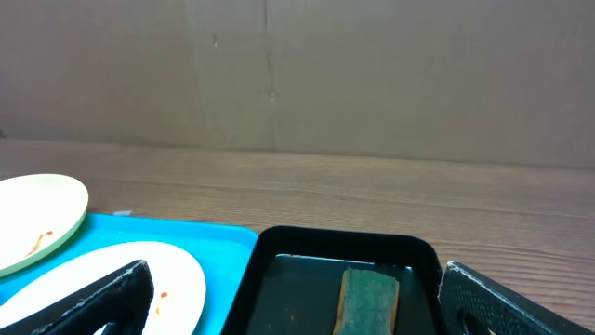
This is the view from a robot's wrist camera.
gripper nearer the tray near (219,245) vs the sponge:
the sponge
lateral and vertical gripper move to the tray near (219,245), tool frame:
left by 9.6 cm, down by 17.7 cm
